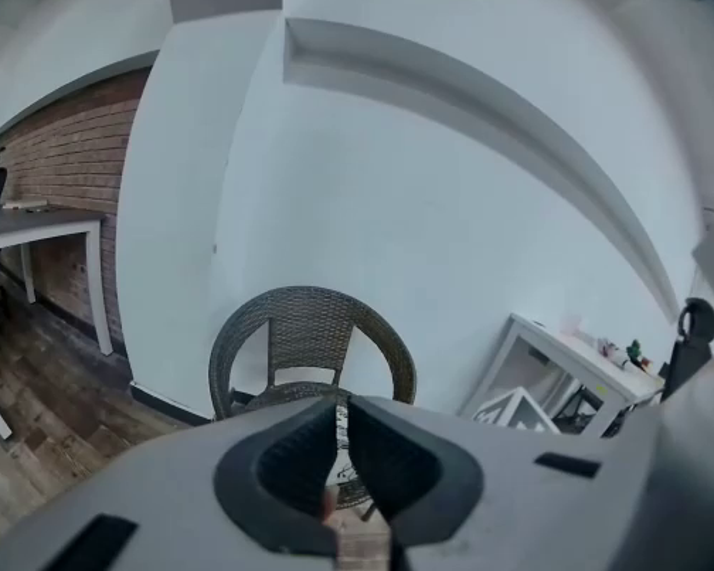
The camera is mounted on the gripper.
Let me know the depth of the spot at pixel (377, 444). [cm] 7.8 cm
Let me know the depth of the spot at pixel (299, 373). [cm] 66.3 cm
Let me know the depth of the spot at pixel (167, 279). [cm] 49.6 cm
